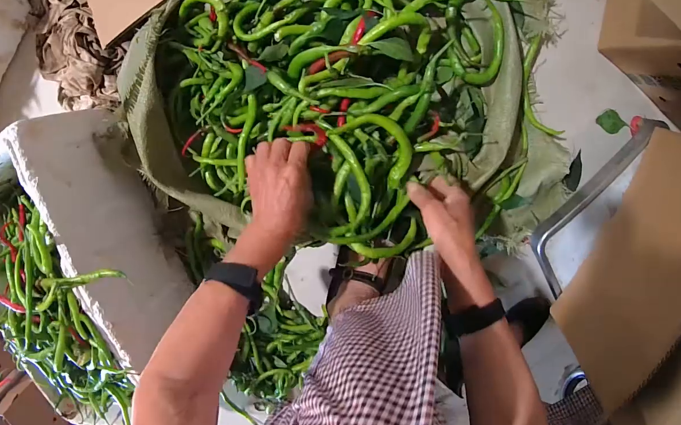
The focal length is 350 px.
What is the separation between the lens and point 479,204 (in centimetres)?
52.5

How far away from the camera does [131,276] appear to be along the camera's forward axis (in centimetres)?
48.1

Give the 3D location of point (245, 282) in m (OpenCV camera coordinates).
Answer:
(-0.097, 0.072, 0.349)

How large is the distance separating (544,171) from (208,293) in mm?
494

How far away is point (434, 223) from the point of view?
1.223 ft

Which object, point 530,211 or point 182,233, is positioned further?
point 182,233

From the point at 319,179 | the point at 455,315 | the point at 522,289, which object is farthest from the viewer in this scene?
the point at 522,289

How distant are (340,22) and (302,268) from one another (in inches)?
15.96

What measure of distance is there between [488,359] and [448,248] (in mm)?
122

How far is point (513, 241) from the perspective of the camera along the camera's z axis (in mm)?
496

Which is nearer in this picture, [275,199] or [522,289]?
[275,199]

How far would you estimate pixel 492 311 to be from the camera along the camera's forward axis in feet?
1.083

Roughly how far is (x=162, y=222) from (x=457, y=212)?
48.1 cm

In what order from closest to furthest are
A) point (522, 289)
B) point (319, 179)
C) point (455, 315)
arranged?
point (455, 315) < point (319, 179) < point (522, 289)

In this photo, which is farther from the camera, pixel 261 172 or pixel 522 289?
pixel 522 289

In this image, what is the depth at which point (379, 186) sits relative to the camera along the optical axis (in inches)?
19.01

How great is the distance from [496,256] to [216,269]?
455 mm

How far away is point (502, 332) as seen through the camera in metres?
0.313

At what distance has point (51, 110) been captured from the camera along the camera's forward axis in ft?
1.706

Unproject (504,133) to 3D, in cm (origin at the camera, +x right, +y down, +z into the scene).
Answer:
(23.0, -10.9, 44.3)

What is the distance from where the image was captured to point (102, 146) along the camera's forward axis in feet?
1.526

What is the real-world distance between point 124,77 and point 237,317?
0.389 metres

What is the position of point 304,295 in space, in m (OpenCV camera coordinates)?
(-0.063, 0.149, 0.620)
